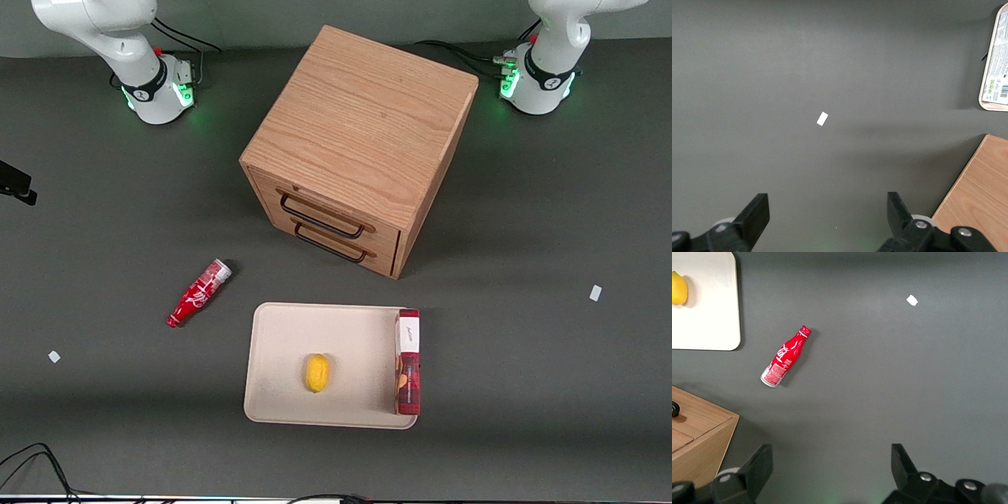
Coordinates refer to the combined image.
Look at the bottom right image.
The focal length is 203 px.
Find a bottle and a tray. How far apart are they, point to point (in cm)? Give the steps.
Bottle: pixel (784, 357), depth ≈ 52.8 cm
Tray: pixel (709, 315), depth ≈ 56.0 cm
Gap across the image ≈ 25.5 cm
Depth gap = 56.0 − 52.8 = 3.2 cm
Distance = √(gap across the image² + depth gap²) = √(25.5² + 3.2²) = 25.7 cm
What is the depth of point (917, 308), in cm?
55.3
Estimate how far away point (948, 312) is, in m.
0.553
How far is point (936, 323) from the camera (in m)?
0.558
